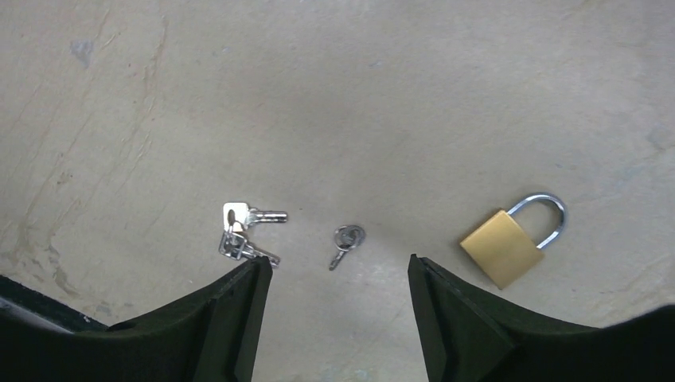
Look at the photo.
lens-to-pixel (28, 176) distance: 0.241 metres
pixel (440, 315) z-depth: 0.101 metres
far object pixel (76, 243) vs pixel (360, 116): pixel (76, 243)
